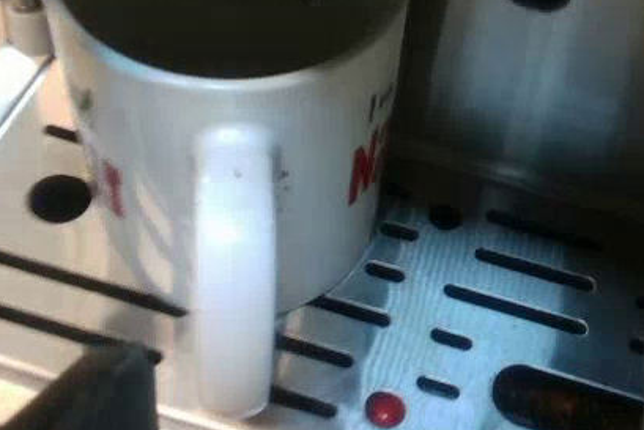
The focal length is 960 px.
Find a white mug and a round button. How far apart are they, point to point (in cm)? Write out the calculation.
White mug: pixel (240, 192), depth ≈ 19.0 cm
Round button: pixel (383, 408), depth ≈ 25.3 cm
Offset in the image plane ≈ 6.4 cm
Depth offset = 25.3 − 19.0 = 6.3 cm
Distance = √(offset in the image plane² + depth offset²) = √(6.4² + 6.3²) = 9.0 cm
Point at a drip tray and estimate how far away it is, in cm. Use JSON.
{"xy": [460, 386], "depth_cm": 26.0}
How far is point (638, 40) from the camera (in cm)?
25.2
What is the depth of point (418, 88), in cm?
28.7
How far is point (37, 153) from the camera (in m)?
0.293
